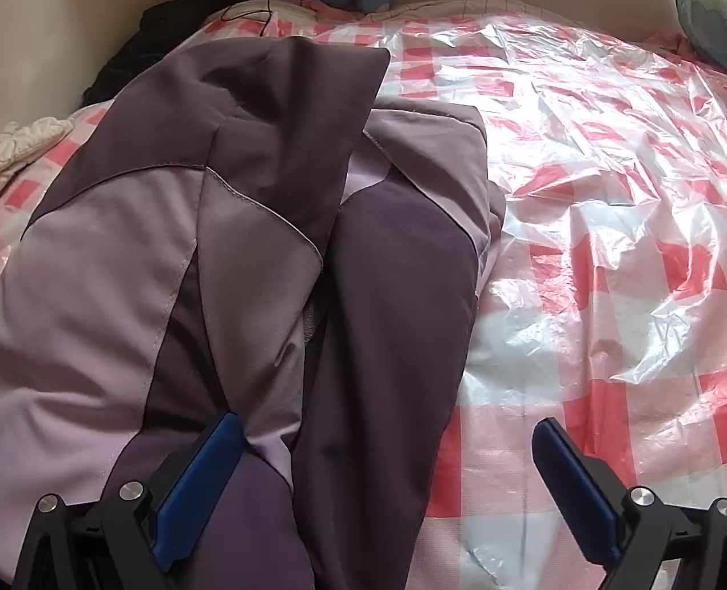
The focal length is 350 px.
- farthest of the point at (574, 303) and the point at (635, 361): the point at (574, 303)
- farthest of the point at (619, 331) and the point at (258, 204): the point at (619, 331)
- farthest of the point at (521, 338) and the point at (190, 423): the point at (521, 338)
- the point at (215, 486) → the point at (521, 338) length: 163 millimeters
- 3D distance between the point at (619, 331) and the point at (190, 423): 221 millimeters
